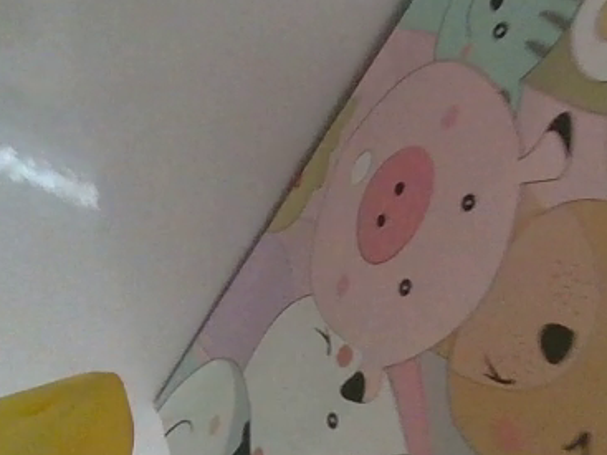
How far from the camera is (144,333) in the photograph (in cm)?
19.3

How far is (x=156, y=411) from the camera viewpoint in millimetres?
215

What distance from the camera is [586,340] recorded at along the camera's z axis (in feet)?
0.329

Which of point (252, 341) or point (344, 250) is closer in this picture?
point (344, 250)

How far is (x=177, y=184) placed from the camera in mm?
165

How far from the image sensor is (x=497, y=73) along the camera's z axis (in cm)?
12.5

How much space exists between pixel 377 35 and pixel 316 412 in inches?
3.61

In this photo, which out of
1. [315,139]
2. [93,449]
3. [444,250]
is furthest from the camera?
[315,139]

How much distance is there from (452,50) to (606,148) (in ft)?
0.154

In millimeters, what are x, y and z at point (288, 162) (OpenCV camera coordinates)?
(-4, -17, 174)

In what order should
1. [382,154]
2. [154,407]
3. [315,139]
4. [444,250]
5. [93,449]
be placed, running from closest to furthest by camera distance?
[93,449]
[444,250]
[382,154]
[315,139]
[154,407]

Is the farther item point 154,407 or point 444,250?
point 154,407

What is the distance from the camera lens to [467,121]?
0.129m

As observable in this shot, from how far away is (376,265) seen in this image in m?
0.144

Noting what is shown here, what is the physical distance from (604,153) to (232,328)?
4.62 inches

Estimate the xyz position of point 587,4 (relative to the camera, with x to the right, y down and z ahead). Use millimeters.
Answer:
(51, -40, 109)

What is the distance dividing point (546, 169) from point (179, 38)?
0.269 ft

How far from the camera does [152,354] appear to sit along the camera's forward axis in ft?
0.654

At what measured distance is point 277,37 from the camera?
0.491ft

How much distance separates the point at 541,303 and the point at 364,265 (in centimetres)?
4.8

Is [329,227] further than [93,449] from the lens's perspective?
Yes

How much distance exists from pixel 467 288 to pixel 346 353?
36mm

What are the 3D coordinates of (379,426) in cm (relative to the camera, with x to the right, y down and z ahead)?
(1.6, 4.0, 13.5)
